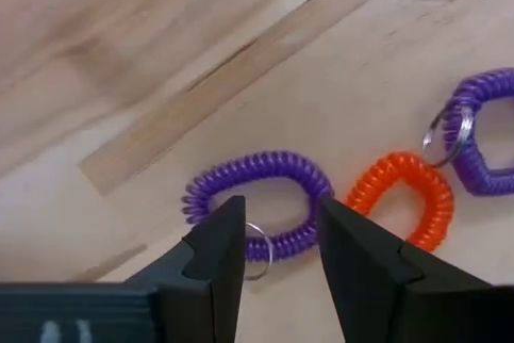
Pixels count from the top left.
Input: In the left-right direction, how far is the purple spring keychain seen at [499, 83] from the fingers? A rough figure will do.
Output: 82 mm to the right.
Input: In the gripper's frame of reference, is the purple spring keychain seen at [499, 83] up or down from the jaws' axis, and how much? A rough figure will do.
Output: 37 mm up.
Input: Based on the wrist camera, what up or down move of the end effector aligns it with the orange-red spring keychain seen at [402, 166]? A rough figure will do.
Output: 5 mm up.
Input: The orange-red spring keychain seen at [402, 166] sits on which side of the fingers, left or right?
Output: Right.
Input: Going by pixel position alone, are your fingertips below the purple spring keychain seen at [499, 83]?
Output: Yes.
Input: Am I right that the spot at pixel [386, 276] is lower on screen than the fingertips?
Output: Yes.
